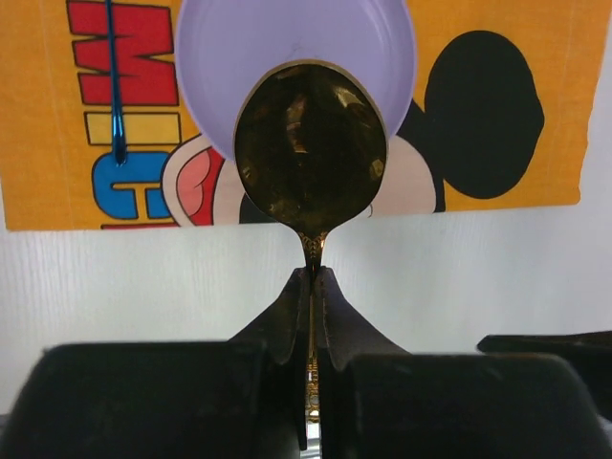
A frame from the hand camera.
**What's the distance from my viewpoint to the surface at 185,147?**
Depth: 32.0 cm.

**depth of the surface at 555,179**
Maybe 41.2 cm.

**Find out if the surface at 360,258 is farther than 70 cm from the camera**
No.

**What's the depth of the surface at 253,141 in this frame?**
It's about 11.9 cm away.

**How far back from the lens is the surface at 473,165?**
Its depth is about 38.5 cm.

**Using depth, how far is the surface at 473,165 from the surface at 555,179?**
approx 10.7 cm

